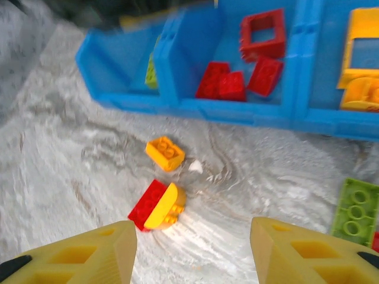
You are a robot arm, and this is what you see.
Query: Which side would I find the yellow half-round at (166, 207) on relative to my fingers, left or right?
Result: Left
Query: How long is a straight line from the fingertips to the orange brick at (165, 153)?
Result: 9.1 in
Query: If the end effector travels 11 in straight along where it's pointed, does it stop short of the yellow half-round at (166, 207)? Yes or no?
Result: No
